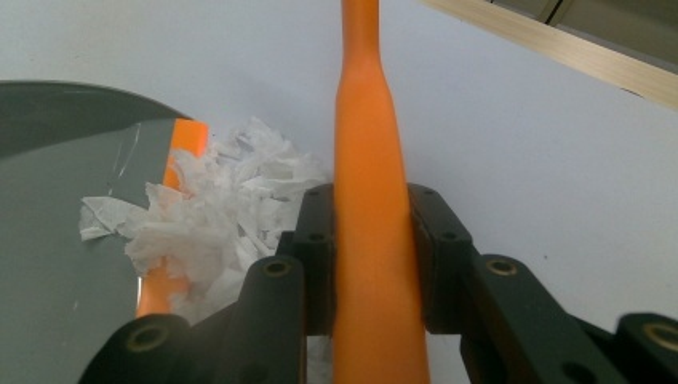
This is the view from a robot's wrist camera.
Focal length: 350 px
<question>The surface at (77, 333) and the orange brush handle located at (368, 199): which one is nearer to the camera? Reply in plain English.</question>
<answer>Comparing the surface at (77, 333) and the orange brush handle located at (368, 199), the smaller distance from the camera belongs to the orange brush handle located at (368, 199).</answer>
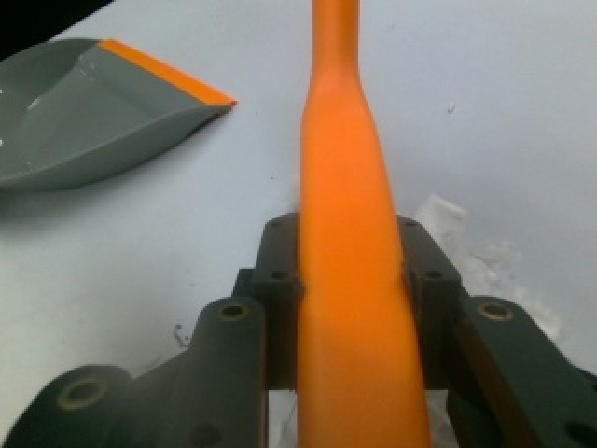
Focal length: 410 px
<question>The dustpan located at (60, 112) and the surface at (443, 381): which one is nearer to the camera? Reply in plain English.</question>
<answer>Comparing the dustpan located at (60, 112) and the surface at (443, 381), the smaller distance from the camera belongs to the surface at (443, 381).</answer>
